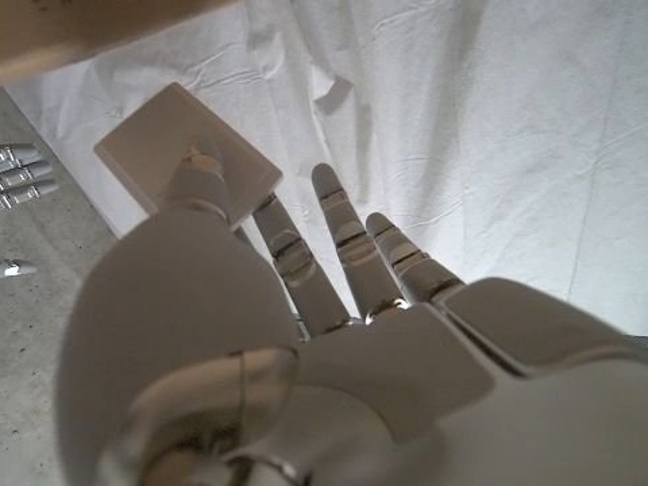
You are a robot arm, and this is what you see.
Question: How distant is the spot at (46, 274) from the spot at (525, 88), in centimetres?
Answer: 113.5 cm.

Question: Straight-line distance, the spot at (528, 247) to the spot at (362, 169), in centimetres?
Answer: 40.1 cm.

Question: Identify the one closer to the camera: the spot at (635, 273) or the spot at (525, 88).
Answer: The spot at (525, 88).

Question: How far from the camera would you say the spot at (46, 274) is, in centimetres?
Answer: 71.7 cm.

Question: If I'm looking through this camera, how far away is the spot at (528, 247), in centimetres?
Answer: 72.6 cm.

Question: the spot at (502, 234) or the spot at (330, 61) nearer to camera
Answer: The spot at (330, 61).

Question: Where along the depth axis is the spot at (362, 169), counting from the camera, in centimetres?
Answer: 65.3 cm.

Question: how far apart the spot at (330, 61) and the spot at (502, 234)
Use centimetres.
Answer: 49.5 cm.

